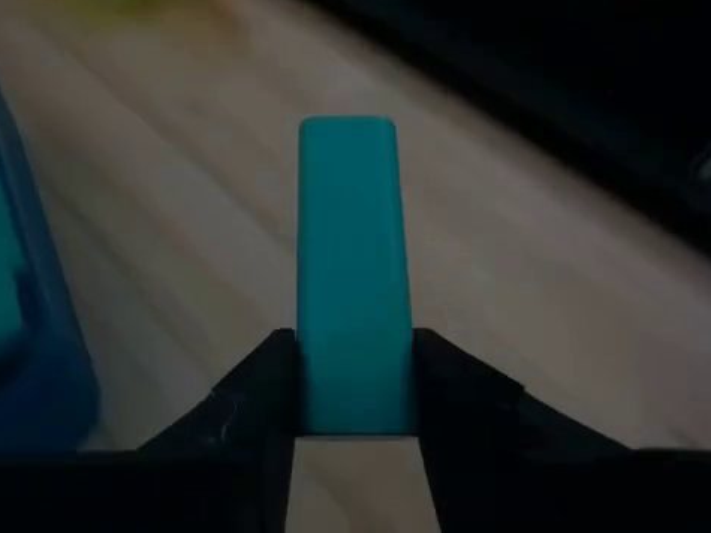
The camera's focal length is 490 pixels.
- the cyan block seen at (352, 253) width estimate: 2.3cm
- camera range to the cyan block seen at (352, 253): 10.7cm
